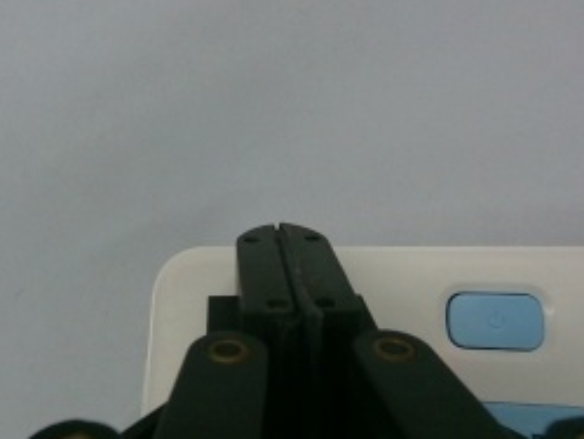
The blue switch button @ (493, 320): how wide?
A grasp on the blue switch button @ (493, 320) requires a jaw opening of about 1.1 centimetres.
Tell me how far into the scene the blue switch button @ (493, 320) sits, measured from the camera.
Relative to the camera, the blue switch button @ (493, 320) sits at a depth of 10.2 centimetres.
What length does the blue switch button @ (493, 320) have?
Lengthwise, the blue switch button @ (493, 320) comes in at around 1.8 centimetres.
